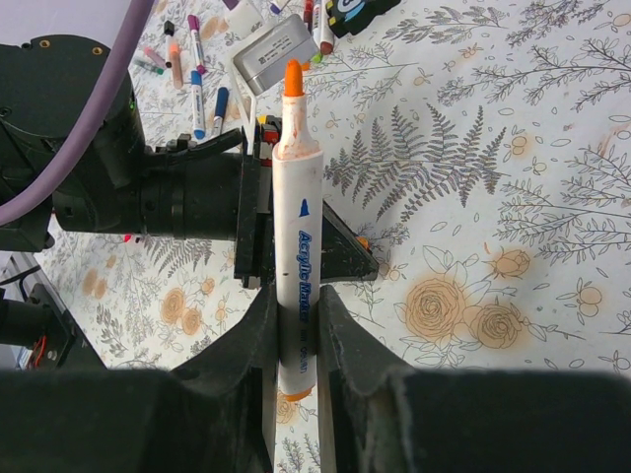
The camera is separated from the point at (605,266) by 9.3 in.
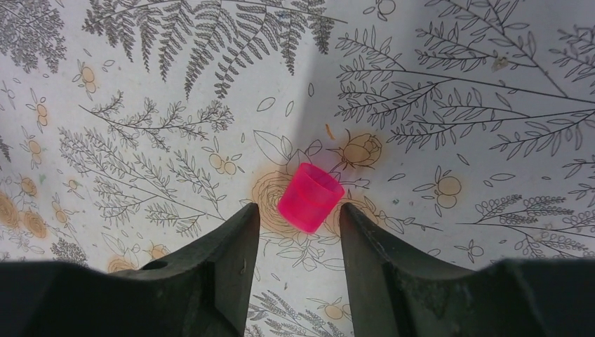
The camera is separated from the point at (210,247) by 3.6 in.
